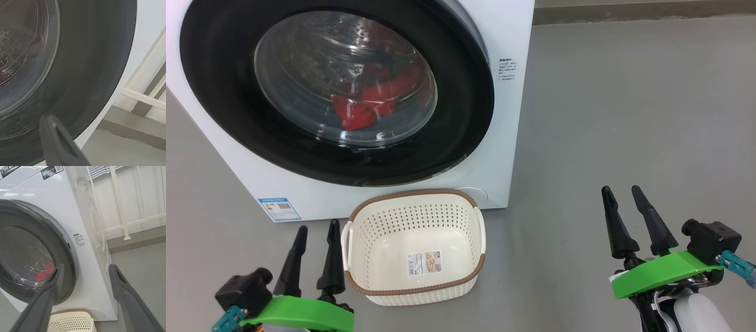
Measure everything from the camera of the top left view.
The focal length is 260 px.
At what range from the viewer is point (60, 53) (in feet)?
1.259

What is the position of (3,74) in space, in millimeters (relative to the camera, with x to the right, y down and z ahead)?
(-135, -14, 452)

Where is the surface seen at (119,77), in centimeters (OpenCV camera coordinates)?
(4.8, -0.8, 40.8)

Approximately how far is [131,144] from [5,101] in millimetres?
1166

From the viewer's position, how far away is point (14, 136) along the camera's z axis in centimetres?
40.7

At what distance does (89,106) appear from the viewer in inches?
16.43

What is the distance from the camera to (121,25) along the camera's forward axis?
1.223ft

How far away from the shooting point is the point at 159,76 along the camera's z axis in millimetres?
1726

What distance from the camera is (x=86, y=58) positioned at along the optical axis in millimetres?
389

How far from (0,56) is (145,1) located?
0.780ft

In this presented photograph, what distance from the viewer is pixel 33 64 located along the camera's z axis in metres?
0.422

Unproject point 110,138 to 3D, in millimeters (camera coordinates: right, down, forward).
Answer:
(130, 284, 1432)

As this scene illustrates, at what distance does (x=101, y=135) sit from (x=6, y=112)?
102.0 centimetres

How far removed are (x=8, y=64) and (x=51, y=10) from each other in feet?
0.423

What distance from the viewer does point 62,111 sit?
413 millimetres

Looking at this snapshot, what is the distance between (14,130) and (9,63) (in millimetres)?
118

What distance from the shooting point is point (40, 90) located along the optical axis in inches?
16.05
